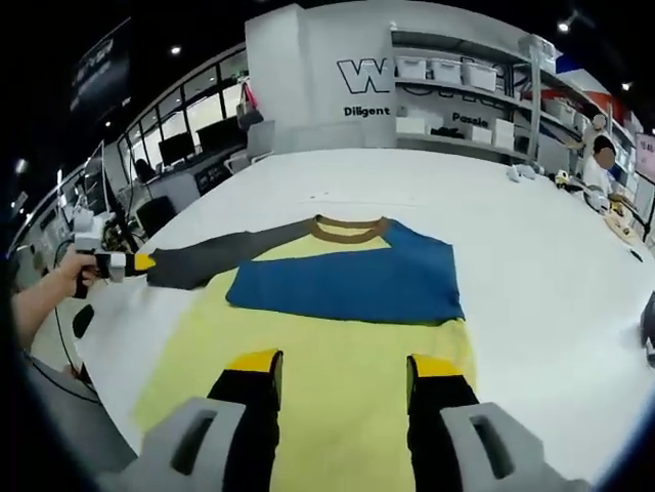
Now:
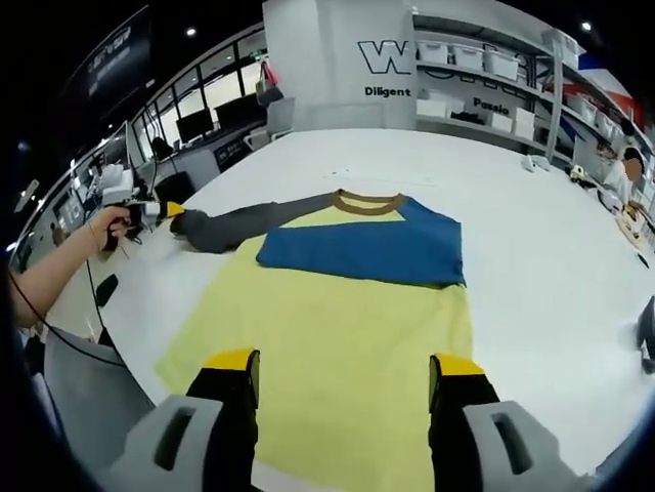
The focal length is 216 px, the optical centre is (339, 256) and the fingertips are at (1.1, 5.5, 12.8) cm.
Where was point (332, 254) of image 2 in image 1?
[310, 291]
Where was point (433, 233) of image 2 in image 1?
[422, 260]
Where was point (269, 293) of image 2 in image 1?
[241, 339]
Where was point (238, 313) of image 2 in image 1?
[208, 361]
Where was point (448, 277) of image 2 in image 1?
[445, 311]
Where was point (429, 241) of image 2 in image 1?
[418, 270]
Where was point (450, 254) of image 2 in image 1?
[444, 284]
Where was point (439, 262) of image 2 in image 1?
[432, 294]
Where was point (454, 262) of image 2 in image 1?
[450, 293]
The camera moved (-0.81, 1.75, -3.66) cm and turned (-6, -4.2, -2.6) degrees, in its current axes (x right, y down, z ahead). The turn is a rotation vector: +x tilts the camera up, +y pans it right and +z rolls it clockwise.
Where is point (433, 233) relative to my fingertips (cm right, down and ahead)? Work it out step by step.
In image 1: (422, 260)
Lens distortion: small
Without the rotation = (422, 260) rotated by (6, 4.2, 2.6) degrees = (441, 241)
Shift in x = 441 - 433 = 8 px, too small to triangulate
Depth ≈ 31.2 cm
Right of the camera ≈ 14.5 cm
Down from the camera ≈ -3.6 cm
Offset = (right, down, depth) - fingertips = (14.5, -3.6, 31.2) - (1.1, 5.5, 12.8) = (13.4, -9.1, 18.4) cm
Between the fingers? no
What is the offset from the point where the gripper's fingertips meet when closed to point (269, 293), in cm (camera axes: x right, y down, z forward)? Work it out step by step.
In image 1: (241, 339)
Lens distortion: too large to triangulate
Depth ≈ 26.7 cm
Right of the camera ≈ -9.1 cm
Down from the camera ≈ 4.8 cm
Offset = (right, down, depth) - fingertips = (-9.1, 4.8, 26.7) - (1.1, 5.5, 12.8) = (-10.2, -0.7, 13.9) cm
Between the fingers? no
